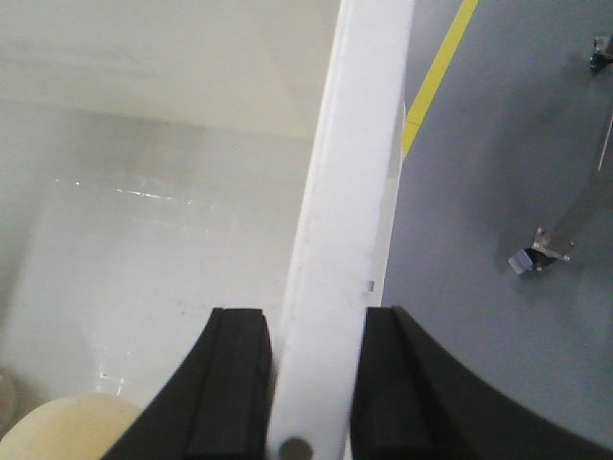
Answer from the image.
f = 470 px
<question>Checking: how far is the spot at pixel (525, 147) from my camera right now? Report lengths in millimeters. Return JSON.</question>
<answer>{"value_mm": 1328}</answer>
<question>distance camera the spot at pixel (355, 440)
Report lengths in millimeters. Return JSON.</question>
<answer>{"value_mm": 90}</answer>
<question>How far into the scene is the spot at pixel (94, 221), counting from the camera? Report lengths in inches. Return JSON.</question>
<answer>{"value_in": 13.6}</answer>
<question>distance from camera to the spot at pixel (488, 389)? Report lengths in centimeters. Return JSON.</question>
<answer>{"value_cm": 7.8}</answer>
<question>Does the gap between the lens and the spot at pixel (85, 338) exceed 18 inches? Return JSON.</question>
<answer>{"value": false}</answer>
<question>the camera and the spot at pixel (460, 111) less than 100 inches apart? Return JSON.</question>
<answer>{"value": true}</answer>
